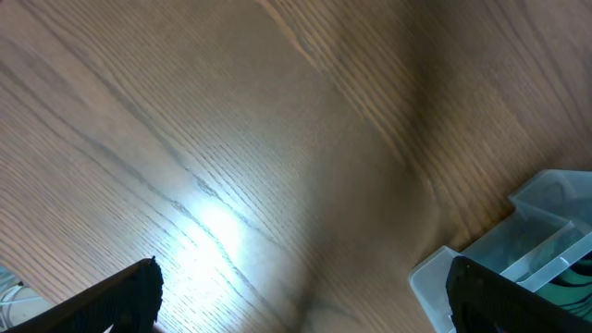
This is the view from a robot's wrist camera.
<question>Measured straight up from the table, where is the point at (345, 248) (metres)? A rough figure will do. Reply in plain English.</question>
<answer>Measured up from the table, the point at (345, 248) is at 0.00 m.</answer>
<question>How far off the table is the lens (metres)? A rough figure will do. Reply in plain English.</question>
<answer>The camera is 0.37 m above the table.</answer>
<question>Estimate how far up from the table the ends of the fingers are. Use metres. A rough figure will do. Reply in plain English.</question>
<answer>The fingertips are 0.28 m off the table.</answer>
